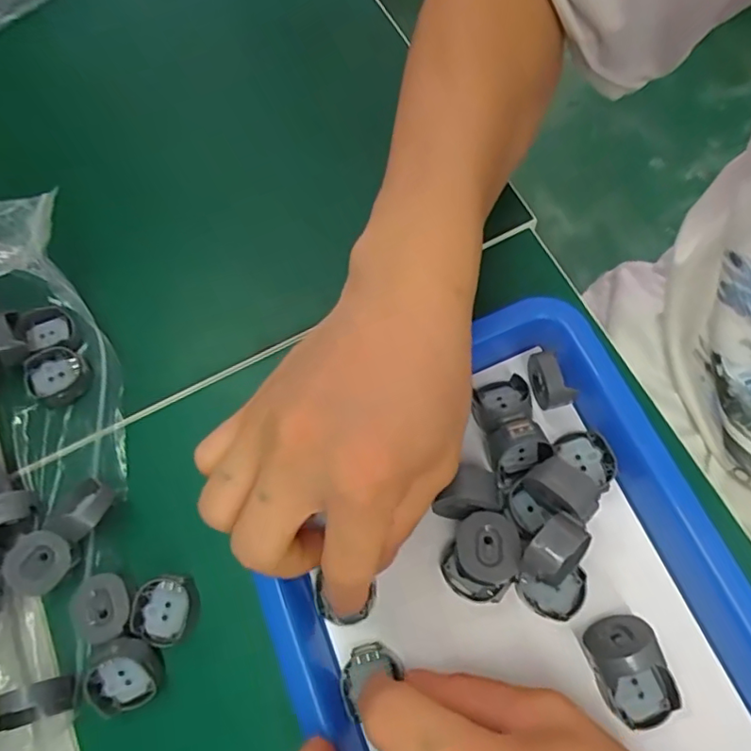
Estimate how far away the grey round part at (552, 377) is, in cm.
25.3
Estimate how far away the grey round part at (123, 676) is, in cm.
23.6
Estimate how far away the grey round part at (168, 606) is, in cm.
25.0
